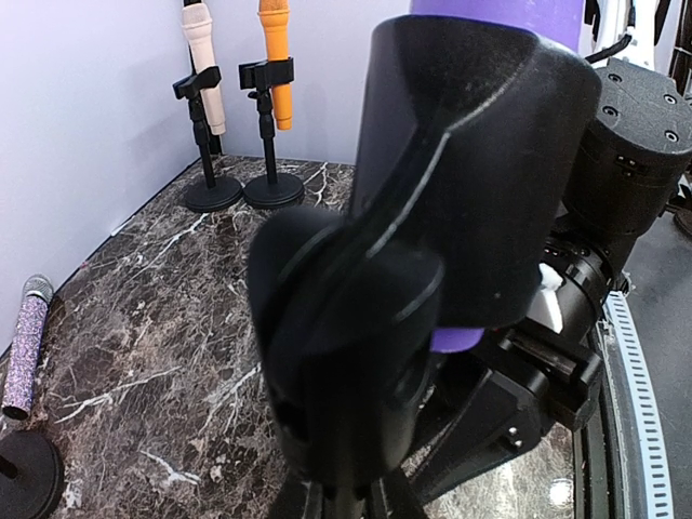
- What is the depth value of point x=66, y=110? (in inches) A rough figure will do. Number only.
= 17
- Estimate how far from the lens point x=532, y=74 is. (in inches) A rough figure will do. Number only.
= 2
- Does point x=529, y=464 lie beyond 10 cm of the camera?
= Yes
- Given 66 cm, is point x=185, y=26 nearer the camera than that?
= Yes
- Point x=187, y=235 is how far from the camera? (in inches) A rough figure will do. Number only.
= 22
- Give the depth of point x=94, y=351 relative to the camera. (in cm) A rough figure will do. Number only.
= 38
